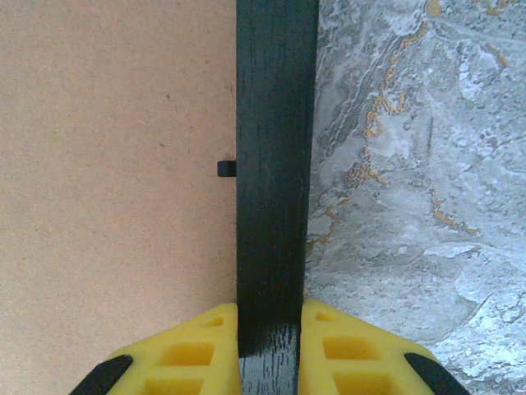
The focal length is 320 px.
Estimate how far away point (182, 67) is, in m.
0.100
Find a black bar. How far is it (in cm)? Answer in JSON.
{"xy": [276, 29], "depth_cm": 7.2}
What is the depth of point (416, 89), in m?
0.092
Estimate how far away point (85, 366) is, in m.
0.135
